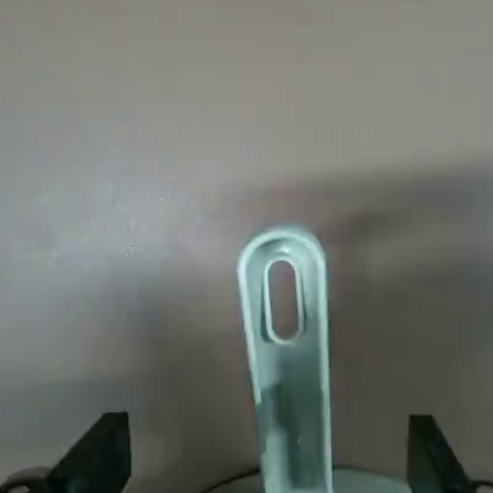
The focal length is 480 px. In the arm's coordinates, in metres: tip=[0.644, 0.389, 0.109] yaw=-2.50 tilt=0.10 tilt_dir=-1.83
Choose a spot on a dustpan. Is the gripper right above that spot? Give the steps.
Dustpan: at (291, 371)
Going straight down, the gripper lands at: (271, 386)
Error right in the picture ≈ 0.008 m
Error up in the picture ≈ 0.006 m
Picture right, in the arm's axes = (cos(yaw), sin(yaw)) = (cos(-2.50), sin(-2.50)) = (-0.801, -0.598)
Picture up, in the arm's axes = (-sin(yaw), cos(yaw)) = (0.598, -0.801)
Move = error right × picture right + error up × picture up = 0.008 × (-0.801, -0.598) + 0.006 × (0.598, -0.801) = (-0.003, -0.010) m
New position = tip + move = (0.644, 0.389) + (-0.003, -0.010) = (0.641, 0.379) m
Length of the move = √((-0.003)² + (-0.010)²) = 0.010 m
Lined up (within 0.02 m)? 0.010 < 0.02, so yes
